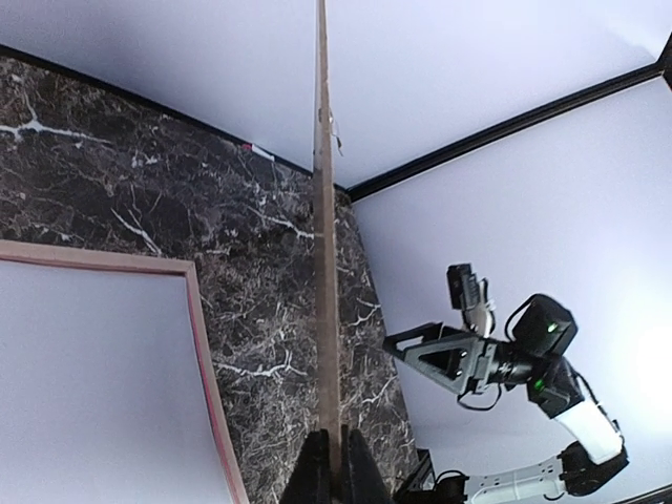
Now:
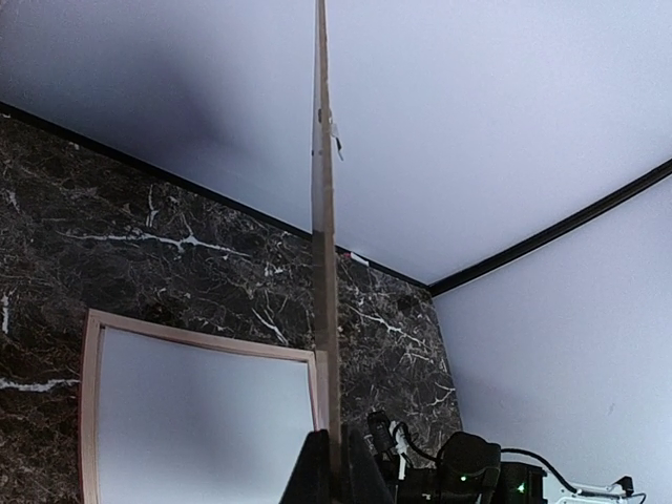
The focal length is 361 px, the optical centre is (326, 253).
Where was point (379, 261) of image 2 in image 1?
[287, 157]
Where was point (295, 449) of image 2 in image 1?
[178, 395]
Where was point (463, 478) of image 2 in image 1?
moved
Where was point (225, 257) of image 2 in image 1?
[78, 145]
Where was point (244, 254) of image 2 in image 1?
[104, 141]
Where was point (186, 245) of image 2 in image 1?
[26, 132]
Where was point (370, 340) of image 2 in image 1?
[274, 248]
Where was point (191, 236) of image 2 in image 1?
[34, 121]
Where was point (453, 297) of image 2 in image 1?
[375, 202]
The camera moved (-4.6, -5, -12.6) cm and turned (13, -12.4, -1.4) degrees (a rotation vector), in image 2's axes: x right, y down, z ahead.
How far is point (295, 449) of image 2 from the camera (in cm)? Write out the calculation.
Match in image 1: (178, 395)
Lens distortion: too large to triangulate
Depth ≈ 45.0 cm
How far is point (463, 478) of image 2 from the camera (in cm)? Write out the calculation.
Match in image 1: it moved, so can't triangulate
Depth ≈ 32.9 cm
